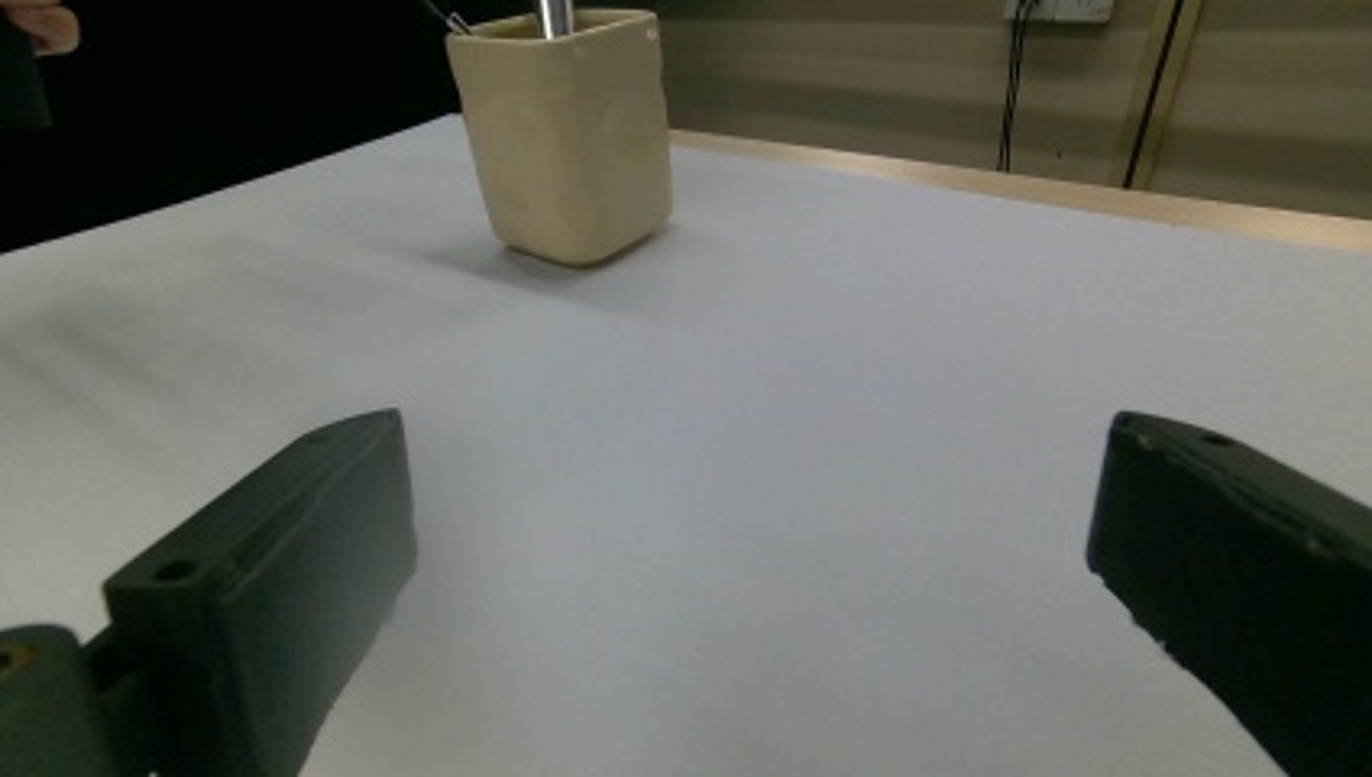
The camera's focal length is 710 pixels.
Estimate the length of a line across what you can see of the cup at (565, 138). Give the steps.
Real span ~ 9.4 cm
Endpoints: (473, 148), (663, 129)
Span in pixels = sqrt((663 - 473)**2 + (148 - 129)**2) = 191 px
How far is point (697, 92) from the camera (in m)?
1.668
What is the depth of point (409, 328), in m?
0.324
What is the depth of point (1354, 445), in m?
0.212
